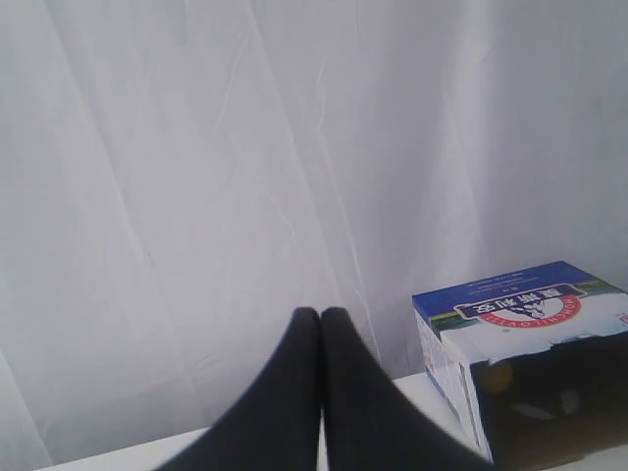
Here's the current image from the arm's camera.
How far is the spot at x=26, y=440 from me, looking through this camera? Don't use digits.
Eighty centimetres.
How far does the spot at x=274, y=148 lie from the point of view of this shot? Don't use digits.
Seventy-four centimetres.
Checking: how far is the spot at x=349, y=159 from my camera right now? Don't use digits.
Seventy-five centimetres.
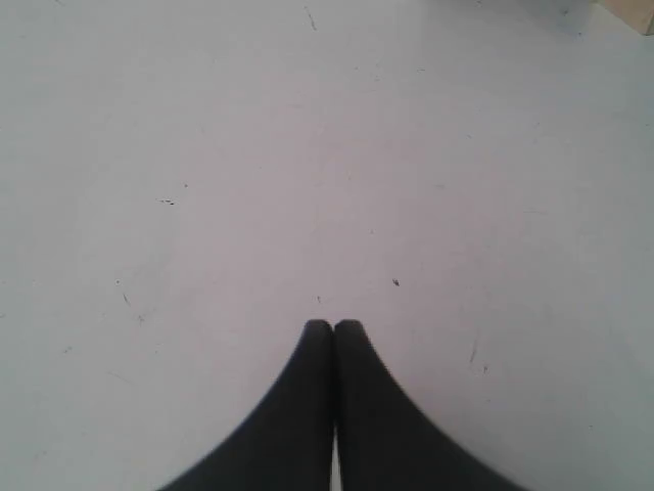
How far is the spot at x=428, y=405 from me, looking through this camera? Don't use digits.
Twenty-two centimetres.
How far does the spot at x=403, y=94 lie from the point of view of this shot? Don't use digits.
Thirty-eight centimetres.
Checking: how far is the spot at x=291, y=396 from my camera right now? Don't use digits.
Eight centimetres.
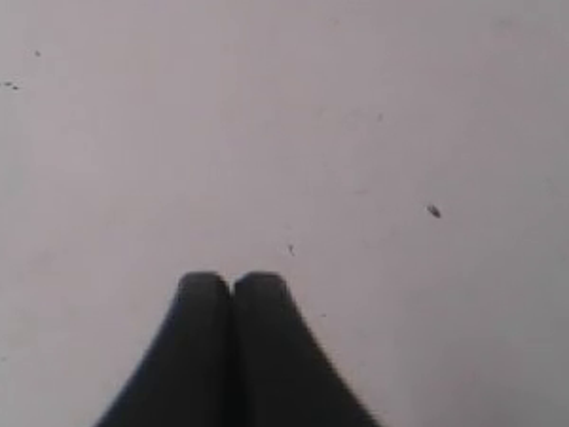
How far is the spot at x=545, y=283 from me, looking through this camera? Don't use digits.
Twenty-six centimetres.
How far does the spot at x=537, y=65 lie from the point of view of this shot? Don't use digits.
Thirty centimetres.
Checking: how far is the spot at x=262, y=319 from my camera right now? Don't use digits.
Ten centimetres.
